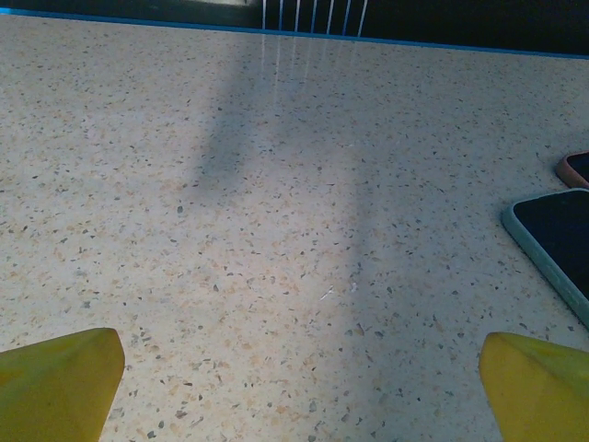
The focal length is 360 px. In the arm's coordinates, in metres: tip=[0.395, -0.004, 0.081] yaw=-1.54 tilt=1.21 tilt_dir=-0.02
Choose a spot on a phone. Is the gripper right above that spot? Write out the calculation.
Phone: pixel (548, 225)
Going straight down, the gripper lands at: (280, 419)
Offset right in the picture ≈ 0.158 m
Offset up in the picture ≈ 0.107 m
Picture right, in the arm's axes = (cos(yaw), sin(yaw)) = (cos(-1.54), sin(-1.54)) = (0.031, -1.000)
Picture up, in the arm's axes = (-sin(yaw), cos(yaw)) = (1.000, 0.031)
Move = offset right × picture right + offset up × picture up = 0.158 × (0.031, -1.000) + 0.107 × (1.000, 0.031) = (0.112, -0.155) m
Target = tip + move = (0.395, -0.004) + (0.112, -0.155) = (0.507, -0.159) m
Distance to move = √(0.112² + (-0.155)²) = 0.191 m
Lined up (within 0.02 m)? 0.191 ≥ 0.02, so no
